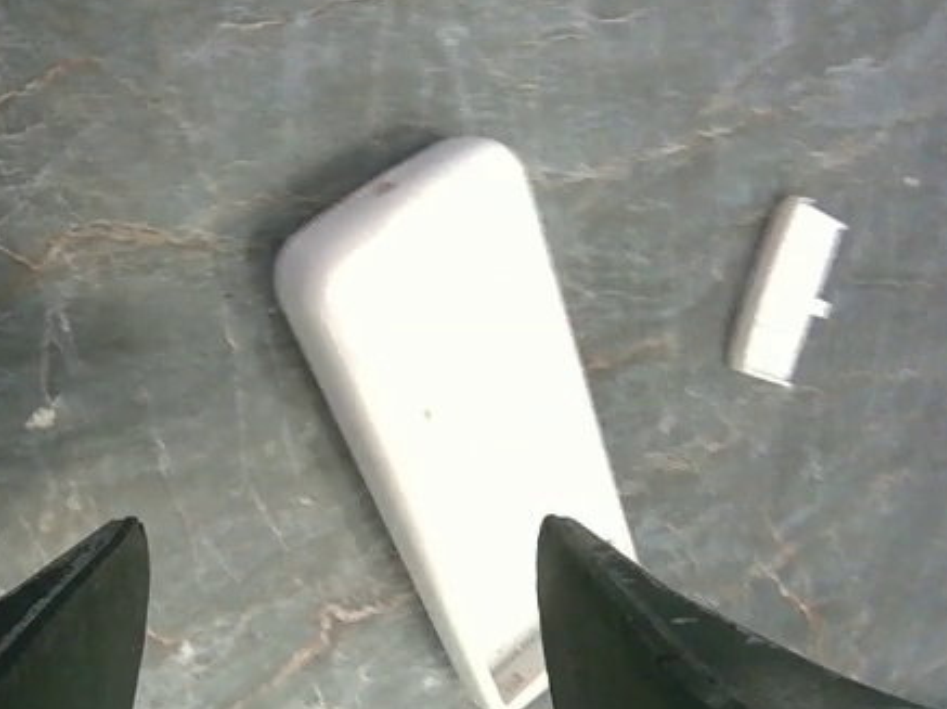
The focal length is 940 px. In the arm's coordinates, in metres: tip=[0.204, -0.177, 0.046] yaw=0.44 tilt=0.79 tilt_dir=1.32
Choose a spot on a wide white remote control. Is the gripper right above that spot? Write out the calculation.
Wide white remote control: pixel (417, 291)
Spot straight below the gripper: (227, 468)
Error right in the image ≈ 0.031 m
Error up in the image ≈ 0.034 m
Image right, in the arm's axes = (cos(yaw), sin(yaw)) = (cos(0.44), sin(0.44)) = (0.905, 0.426)
Image up, in the arm's axes = (-sin(yaw), cos(yaw)) = (-0.426, 0.905)
Move = error right * image right + error up * image up = 0.031 * (0.905, 0.426) + 0.034 * (-0.426, 0.905) = (0.014, 0.044) m
New position = tip + move = (0.204, -0.177) + (0.014, 0.044) = (0.218, -0.133) m
Distance to move = sqrt(0.014^2 + 0.044^2) = 0.046 m
Lined up (within 0.02 m)? 0.046 >= 0.02, so no
